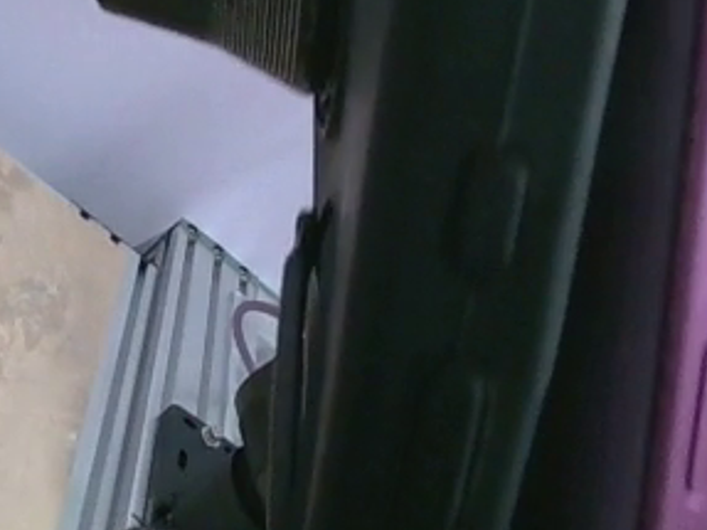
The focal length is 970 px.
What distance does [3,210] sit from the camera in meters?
0.614

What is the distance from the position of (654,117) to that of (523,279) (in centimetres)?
1.4

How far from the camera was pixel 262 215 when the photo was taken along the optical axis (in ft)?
2.636

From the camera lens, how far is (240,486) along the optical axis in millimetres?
508

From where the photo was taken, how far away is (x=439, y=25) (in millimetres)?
55

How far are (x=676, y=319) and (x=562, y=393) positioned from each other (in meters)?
0.010

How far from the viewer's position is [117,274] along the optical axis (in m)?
0.673

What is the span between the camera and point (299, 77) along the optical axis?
99 mm

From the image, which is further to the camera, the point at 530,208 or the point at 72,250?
the point at 72,250

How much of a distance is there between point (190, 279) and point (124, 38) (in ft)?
0.632

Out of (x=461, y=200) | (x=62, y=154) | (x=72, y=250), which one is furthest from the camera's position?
(x=62, y=154)

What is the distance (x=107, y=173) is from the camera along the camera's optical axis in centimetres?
75.6

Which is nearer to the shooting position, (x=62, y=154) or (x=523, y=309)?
(x=523, y=309)

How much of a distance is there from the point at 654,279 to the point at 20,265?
579 millimetres

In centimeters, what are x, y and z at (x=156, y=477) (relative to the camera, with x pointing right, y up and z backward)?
(-11.6, -12.3, -55.7)

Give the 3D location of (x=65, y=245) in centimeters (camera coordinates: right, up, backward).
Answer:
(-19.8, 1.4, -64.7)

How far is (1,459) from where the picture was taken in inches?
18.77

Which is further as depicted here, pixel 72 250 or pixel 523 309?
pixel 72 250

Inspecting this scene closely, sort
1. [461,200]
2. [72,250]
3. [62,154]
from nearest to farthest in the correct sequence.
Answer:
[461,200]
[72,250]
[62,154]

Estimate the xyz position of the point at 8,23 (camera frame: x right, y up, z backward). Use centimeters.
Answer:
(-25.1, 17.6, -67.6)

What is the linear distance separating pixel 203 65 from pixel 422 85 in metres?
0.685

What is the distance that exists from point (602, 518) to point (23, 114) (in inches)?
28.17

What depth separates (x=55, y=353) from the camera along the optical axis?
566 mm
